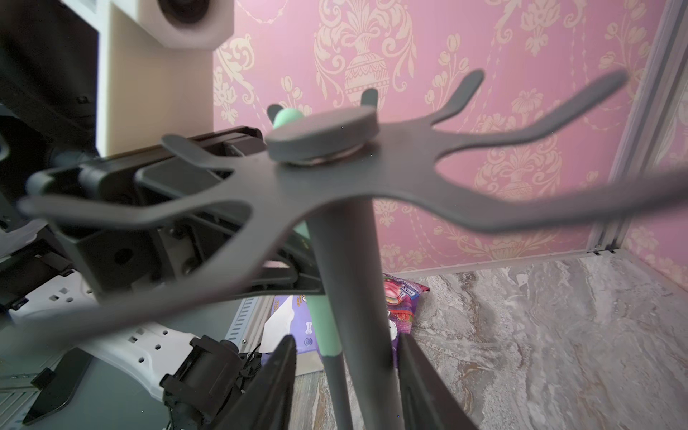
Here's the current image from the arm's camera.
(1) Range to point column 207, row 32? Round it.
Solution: 10 cm
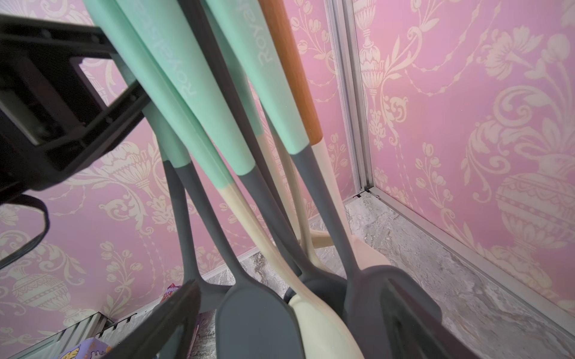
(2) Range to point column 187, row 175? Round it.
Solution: 12 cm
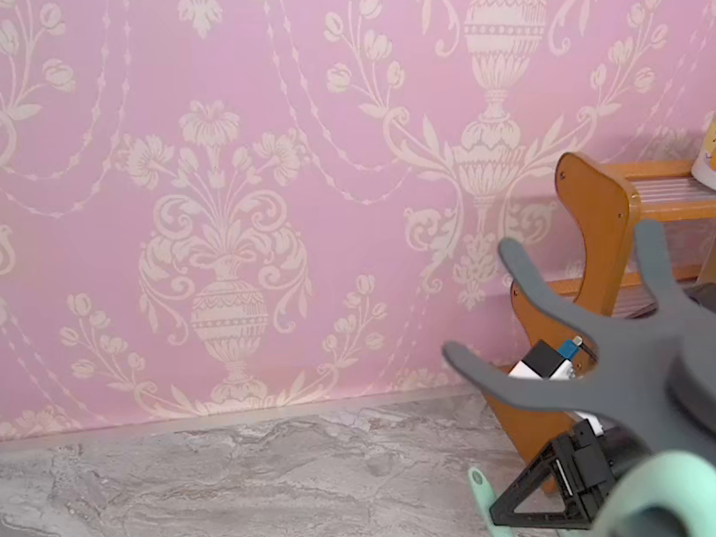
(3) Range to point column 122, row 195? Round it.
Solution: 59 cm
